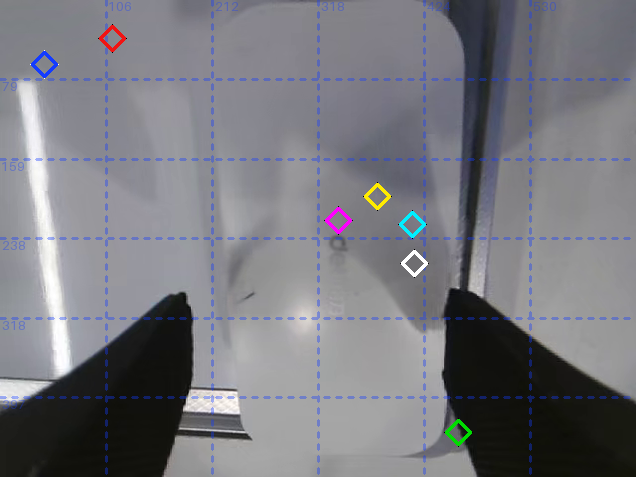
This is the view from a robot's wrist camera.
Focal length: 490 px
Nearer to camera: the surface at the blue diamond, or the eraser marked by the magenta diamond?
Between the surface at the blue diamond and the eraser marked by the magenta diamond, the lens is nearest to the eraser marked by the magenta diamond.
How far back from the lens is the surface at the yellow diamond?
The camera sees the surface at the yellow diamond at a depth of 131 millimetres.
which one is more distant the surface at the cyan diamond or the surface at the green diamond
Looking at the surface at the cyan diamond and the surface at the green diamond, the one further back is the surface at the green diamond.
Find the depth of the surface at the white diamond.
The estimated depth of the surface at the white diamond from the camera is 135 millimetres.
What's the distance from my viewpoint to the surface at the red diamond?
The depth of the surface at the red diamond is 155 millimetres.
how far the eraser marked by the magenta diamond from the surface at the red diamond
The distance of the eraser marked by the magenta diamond from the surface at the red diamond is about 93 millimetres.
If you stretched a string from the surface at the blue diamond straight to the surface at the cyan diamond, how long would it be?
The surface at the blue diamond and the surface at the cyan diamond are 128 millimetres apart.
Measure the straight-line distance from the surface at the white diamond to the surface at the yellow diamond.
The vector from the surface at the white diamond to the surface at the yellow diamond has a length of 22 millimetres.
